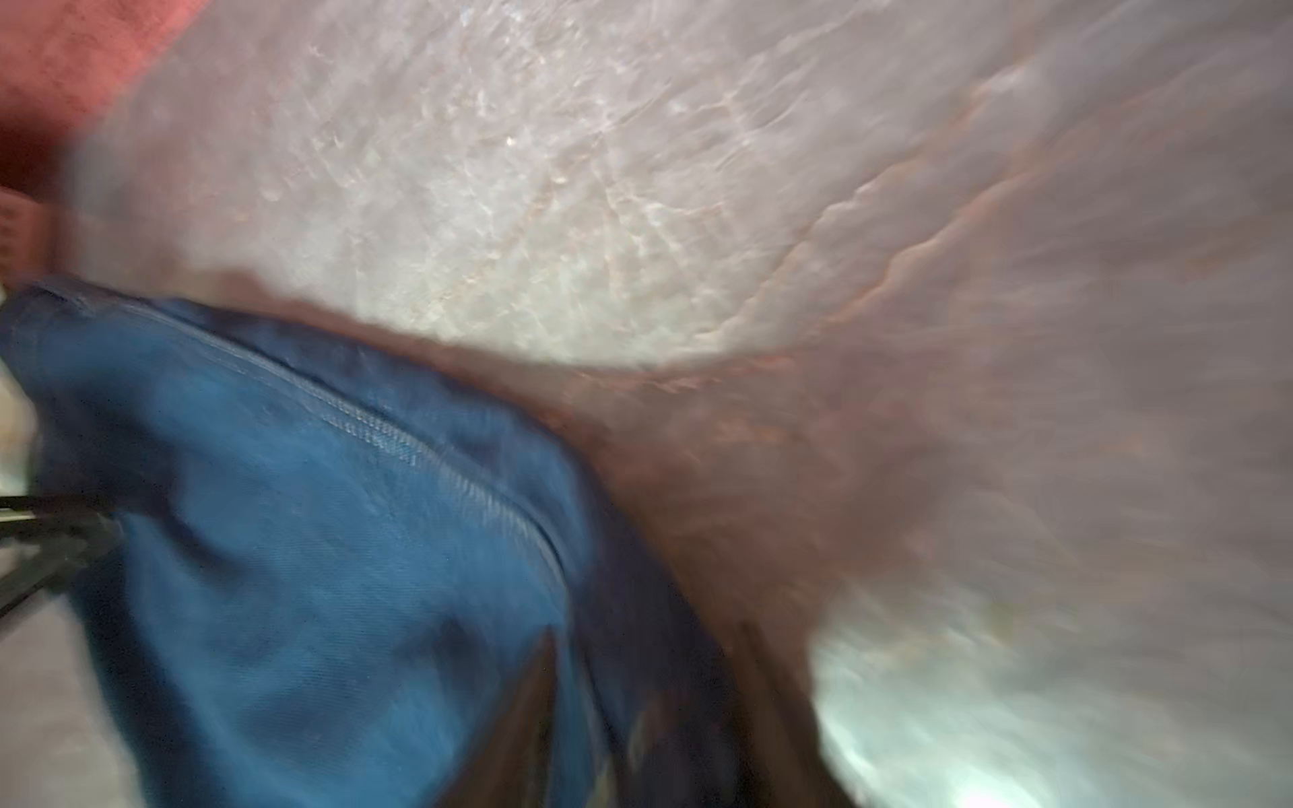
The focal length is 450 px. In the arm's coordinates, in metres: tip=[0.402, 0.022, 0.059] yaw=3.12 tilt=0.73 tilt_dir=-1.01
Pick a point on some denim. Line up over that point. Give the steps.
Denim: pixel (366, 528)
Going straight down, the gripper lands at: (697, 593)
Offset right in the image ≈ -0.128 m
Offset up in the image ≈ 0.011 m
Image right, in the arm's axes = (cos(yaw), sin(yaw)) = (cos(3.12), sin(3.12)) = (-1.000, 0.022)
Image up, in the arm's axes = (-sin(yaw), cos(yaw)) = (-0.022, -1.000)
Move = offset right · image right + offset up · image up = -0.128 · (-1.000, 0.022) + 0.011 · (-0.022, -1.000) = (0.128, -0.014) m
New position = tip + move = (0.402, 0.022) + (0.128, -0.014) = (0.530, 0.008) m
Distance to move = √(0.128² + (-0.014)²) = 0.129 m
Lined up before the move (within 0.02 m)? 0.129 ≥ 0.02, so no
